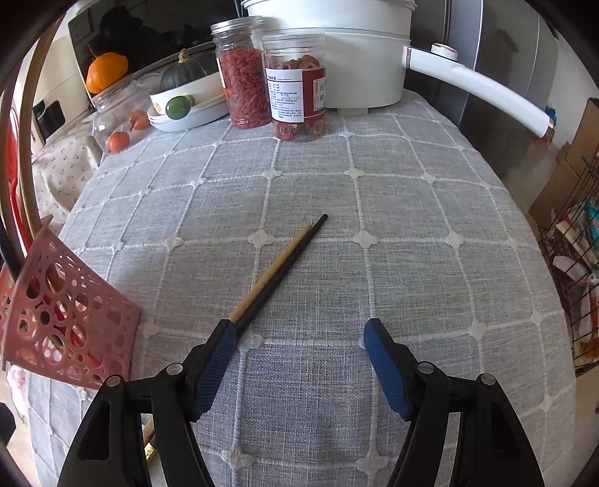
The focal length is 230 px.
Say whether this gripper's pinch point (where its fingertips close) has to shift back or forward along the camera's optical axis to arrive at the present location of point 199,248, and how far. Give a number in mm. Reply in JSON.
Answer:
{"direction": "forward", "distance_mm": 29}

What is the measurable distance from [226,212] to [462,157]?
10.15 inches

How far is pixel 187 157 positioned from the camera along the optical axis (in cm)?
22.4

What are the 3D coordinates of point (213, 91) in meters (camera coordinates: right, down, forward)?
(-0.112, -0.219, 0.218)

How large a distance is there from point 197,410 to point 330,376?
0.07 m

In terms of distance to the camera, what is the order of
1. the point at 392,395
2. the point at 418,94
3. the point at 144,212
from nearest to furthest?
1. the point at 392,395
2. the point at 144,212
3. the point at 418,94

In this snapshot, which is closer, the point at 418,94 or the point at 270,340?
the point at 270,340

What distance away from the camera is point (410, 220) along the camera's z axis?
0.519 ft

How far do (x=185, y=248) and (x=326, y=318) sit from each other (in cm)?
11.5

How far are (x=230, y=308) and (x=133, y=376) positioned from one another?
0.289 feet

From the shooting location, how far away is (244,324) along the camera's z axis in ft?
0.41

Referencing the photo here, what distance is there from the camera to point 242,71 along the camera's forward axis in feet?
0.59

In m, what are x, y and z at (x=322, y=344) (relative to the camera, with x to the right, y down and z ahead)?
(0.012, 0.044, 0.120)

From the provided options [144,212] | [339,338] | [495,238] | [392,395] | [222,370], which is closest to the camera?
[392,395]

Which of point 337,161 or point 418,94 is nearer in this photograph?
point 337,161

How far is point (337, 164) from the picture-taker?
194 mm

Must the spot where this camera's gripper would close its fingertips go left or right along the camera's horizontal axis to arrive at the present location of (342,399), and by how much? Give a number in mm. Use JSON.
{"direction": "right", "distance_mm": 20}

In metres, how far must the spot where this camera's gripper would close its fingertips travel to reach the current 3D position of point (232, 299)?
0.05

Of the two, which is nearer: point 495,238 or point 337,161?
point 495,238

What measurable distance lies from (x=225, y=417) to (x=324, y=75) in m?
0.28

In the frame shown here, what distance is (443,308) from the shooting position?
0.12 meters

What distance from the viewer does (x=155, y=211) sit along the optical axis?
18.4cm

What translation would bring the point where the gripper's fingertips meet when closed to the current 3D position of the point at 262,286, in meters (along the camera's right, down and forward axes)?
(-0.024, -0.023, 0.006)

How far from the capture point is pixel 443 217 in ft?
0.52

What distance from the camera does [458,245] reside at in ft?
0.47

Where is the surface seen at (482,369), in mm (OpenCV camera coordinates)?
(111, 66, 98)

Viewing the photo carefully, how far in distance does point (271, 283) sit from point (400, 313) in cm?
7.9
